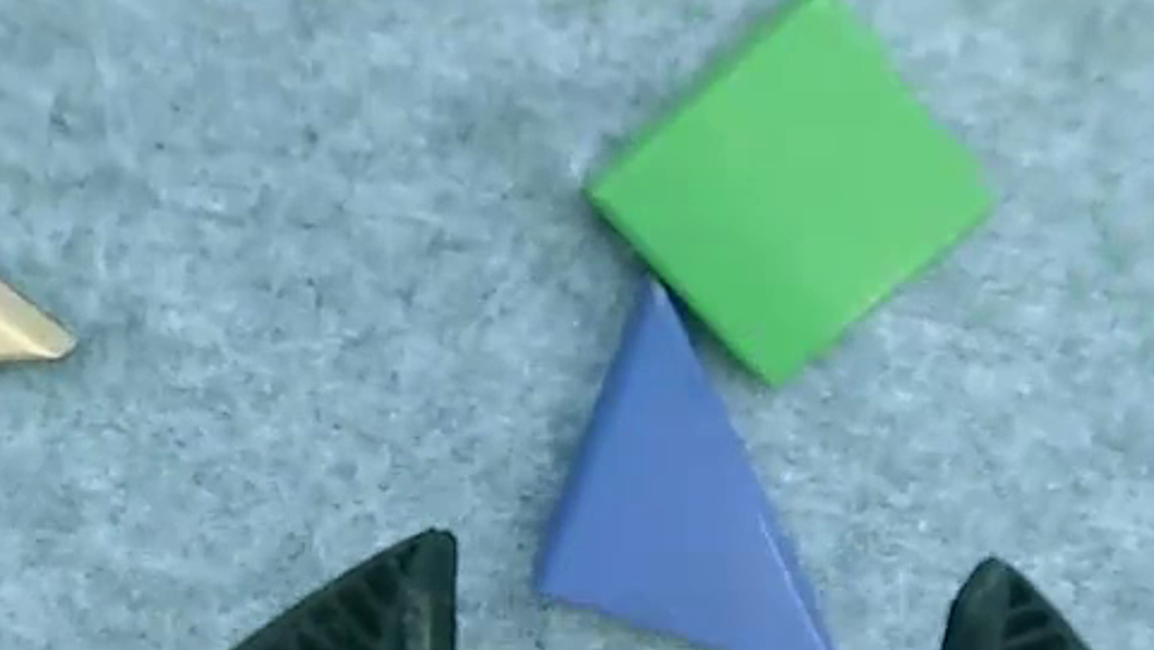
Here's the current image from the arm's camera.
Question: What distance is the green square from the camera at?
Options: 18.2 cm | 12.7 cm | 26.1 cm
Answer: 12.7 cm

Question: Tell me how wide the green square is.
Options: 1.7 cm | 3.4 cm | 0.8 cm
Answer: 3.4 cm

